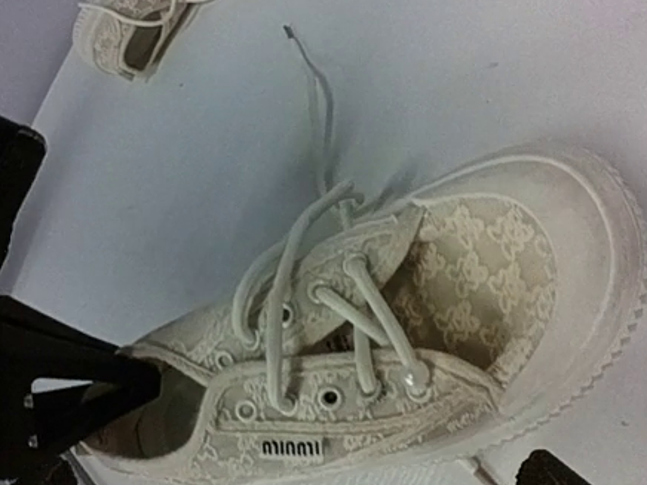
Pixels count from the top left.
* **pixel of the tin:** not in this picture
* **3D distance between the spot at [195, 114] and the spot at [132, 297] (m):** 0.157
